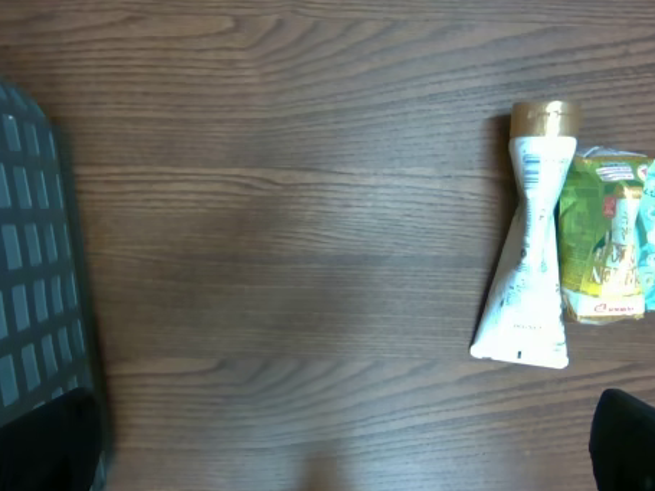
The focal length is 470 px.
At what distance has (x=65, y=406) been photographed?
3.27 inches

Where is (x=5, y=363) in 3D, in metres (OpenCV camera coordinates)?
(-0.176, 0.065, 0.257)

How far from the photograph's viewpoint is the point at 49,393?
29.7 centimetres

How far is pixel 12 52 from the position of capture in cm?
39.2

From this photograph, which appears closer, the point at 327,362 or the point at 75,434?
the point at 75,434

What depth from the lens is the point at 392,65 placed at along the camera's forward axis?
15.26 inches

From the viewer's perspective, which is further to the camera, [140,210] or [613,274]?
[140,210]

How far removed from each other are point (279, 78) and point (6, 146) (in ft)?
0.663

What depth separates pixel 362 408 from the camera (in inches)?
16.02

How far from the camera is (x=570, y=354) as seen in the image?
400 millimetres

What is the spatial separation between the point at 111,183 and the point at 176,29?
0.139 metres

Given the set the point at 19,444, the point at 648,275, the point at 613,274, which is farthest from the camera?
the point at 648,275

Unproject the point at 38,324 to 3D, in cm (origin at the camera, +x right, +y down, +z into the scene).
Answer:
(-18.1, 5.0, 29.5)

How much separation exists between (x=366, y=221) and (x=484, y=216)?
0.100 metres

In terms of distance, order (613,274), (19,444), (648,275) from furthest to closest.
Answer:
(648,275) > (613,274) > (19,444)

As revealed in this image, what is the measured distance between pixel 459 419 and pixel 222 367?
21.3cm

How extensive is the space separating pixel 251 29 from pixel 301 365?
0.285 metres

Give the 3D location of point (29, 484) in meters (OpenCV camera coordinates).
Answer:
(-0.047, 0.038, 0.074)

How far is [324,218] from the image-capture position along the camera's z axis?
1.301 ft

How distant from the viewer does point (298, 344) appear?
0.404 m

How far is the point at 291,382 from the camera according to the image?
40.6cm

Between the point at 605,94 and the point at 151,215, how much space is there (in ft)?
1.297
